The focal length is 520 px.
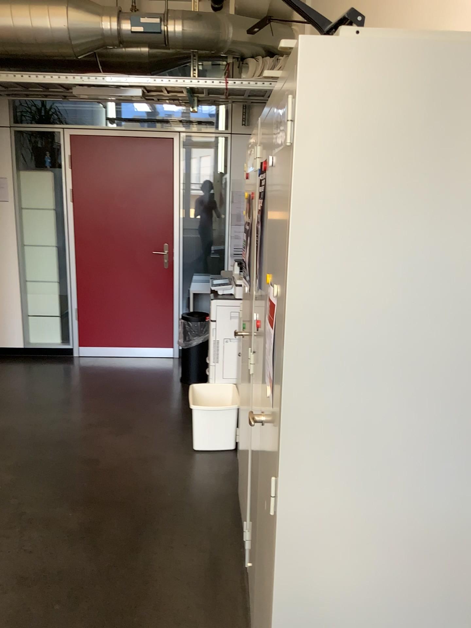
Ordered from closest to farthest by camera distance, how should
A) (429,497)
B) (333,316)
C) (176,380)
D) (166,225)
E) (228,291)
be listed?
1. (333,316)
2. (429,497)
3. (228,291)
4. (176,380)
5. (166,225)

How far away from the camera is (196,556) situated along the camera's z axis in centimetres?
236

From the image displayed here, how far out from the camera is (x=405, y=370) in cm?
109

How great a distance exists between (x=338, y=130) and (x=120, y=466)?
2653mm

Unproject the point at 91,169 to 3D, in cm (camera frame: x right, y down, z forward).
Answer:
(-133, -127, 482)

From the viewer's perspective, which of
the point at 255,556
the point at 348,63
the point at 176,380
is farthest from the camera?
the point at 176,380

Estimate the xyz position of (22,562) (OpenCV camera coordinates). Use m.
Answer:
(-0.94, 1.12, 2.30)

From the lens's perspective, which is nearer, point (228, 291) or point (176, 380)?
point (228, 291)

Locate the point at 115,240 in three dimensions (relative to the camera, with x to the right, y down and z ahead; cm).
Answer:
(-113, -63, 494)

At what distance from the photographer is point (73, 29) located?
3424 millimetres

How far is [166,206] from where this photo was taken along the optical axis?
4.91 m

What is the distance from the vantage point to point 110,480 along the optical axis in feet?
9.73

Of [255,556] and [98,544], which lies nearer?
[255,556]

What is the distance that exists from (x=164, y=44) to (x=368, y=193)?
3.22 m

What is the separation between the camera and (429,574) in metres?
1.19

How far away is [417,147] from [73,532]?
92.2 inches

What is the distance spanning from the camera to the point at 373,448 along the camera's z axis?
1123 millimetres

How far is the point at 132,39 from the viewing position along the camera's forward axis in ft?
11.7

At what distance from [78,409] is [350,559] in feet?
10.2

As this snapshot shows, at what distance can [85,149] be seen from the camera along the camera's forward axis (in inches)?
188

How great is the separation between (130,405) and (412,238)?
334cm

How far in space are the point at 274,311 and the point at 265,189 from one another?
22.8 inches

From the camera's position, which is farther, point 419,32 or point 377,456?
point 377,456
